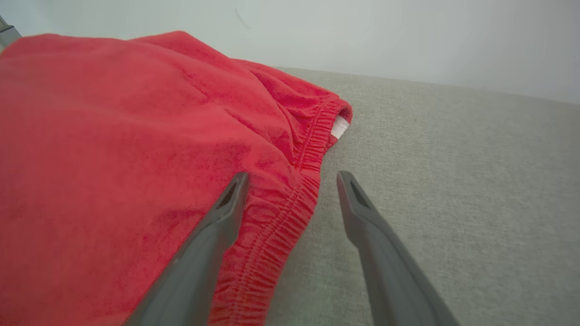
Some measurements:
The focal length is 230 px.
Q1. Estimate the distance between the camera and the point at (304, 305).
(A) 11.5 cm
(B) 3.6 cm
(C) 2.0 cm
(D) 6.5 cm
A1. (A)

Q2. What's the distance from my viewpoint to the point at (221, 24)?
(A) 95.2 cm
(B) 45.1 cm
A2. (B)

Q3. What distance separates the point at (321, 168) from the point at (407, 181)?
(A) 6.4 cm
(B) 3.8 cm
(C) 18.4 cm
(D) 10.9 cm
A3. (A)

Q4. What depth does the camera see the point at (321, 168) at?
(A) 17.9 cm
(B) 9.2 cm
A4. (A)

